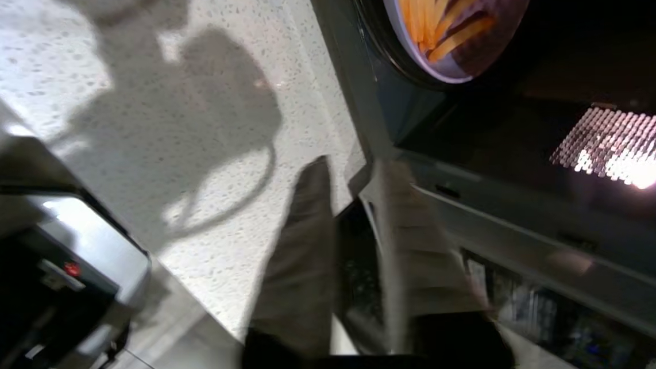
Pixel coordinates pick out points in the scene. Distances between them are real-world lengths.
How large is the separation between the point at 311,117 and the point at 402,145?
8.4cm

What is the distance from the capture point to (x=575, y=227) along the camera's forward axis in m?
0.234

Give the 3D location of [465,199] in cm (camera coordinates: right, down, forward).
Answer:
(10.6, 1.1, 29.5)

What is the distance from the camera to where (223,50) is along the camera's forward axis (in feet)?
0.871

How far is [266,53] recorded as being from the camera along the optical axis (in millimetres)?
287

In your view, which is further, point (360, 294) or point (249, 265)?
point (360, 294)

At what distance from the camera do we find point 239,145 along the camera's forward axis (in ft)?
0.977

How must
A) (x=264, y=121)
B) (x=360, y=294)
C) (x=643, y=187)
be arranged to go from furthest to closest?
(x=360, y=294), (x=264, y=121), (x=643, y=187)

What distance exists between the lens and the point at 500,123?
0.304m

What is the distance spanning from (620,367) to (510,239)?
0.108m

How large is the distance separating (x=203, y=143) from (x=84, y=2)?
110 mm

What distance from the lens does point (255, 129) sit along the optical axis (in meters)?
0.302

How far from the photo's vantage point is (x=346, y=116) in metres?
0.357

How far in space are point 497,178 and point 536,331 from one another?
5.21 inches

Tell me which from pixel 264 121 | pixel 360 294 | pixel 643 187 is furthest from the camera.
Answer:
pixel 360 294

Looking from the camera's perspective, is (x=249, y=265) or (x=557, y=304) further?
(x=249, y=265)

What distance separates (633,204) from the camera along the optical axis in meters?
0.221

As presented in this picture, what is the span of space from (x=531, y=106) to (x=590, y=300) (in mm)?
153

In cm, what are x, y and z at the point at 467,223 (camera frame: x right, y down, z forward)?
(10.8, 3.1, 29.4)

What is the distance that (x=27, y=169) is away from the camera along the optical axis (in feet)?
2.834

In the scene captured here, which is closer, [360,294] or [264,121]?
[264,121]

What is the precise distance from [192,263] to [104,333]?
2.617 feet

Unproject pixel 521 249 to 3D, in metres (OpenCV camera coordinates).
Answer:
(0.134, 0.045, 0.263)
